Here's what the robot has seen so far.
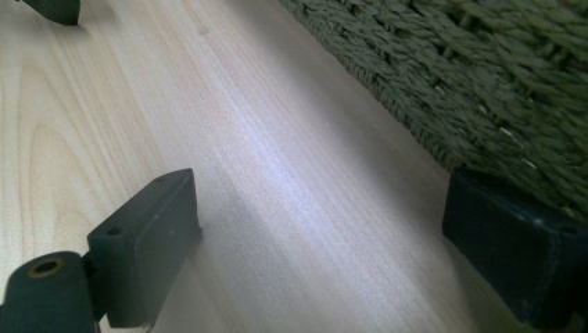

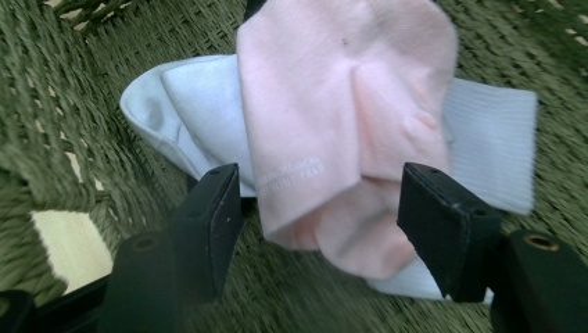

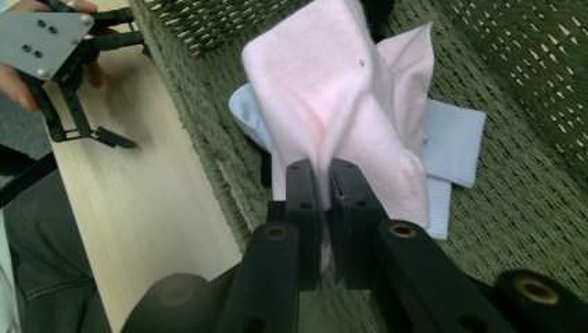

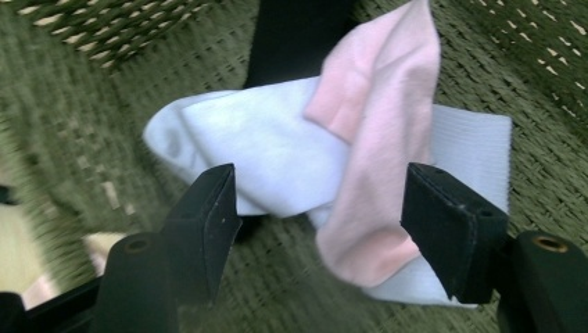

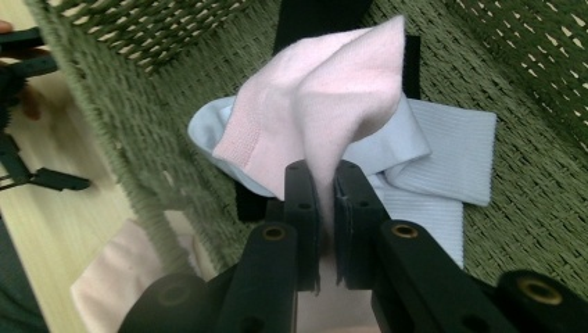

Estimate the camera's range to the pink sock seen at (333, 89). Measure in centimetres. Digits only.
10.6
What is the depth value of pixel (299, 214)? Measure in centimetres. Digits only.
7.7
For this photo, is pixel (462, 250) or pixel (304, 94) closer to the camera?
pixel (304, 94)
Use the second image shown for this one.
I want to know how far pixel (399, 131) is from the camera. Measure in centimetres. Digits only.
12.2
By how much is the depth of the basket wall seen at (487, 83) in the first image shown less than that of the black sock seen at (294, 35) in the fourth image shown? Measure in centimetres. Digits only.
12.2
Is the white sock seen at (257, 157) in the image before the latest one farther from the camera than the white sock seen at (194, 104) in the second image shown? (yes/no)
yes
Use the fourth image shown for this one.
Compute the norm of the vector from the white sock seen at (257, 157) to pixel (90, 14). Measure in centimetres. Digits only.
14.5
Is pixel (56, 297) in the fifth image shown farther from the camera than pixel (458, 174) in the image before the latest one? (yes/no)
yes
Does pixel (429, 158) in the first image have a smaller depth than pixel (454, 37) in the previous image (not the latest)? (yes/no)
yes
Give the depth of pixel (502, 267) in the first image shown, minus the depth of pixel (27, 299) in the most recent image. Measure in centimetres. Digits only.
-30.3
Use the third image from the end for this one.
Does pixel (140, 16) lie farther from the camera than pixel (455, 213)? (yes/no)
no
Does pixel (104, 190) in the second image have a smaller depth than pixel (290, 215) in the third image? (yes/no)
no
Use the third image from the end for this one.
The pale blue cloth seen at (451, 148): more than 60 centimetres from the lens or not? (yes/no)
no
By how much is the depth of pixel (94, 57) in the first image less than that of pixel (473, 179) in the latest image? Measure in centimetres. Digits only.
6.9
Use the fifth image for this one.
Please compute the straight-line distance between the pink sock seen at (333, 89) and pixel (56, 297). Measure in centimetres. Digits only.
31.9
